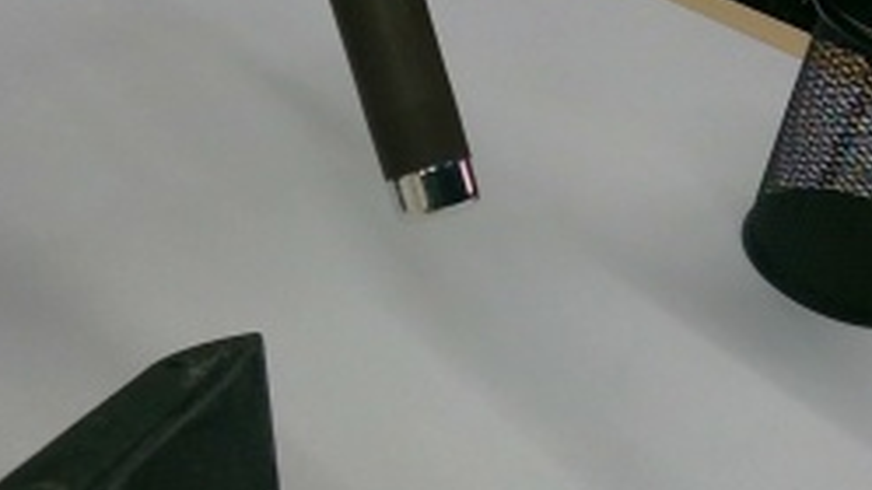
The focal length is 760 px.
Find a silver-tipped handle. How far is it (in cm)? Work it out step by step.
Position in the image: (393, 57)
Endpoints: (347, 61), (431, 35)
Size in pixels = √((431 - 347)² + (61 - 35)²) = 88 px
Physical size ≈ 1.7 cm
Distance from the camera = focal length · physical size / size in pixels = 760 · 1.7 / 88 = 14.7 cm
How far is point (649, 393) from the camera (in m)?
0.240
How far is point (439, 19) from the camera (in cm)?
42.9
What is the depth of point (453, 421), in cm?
22.2
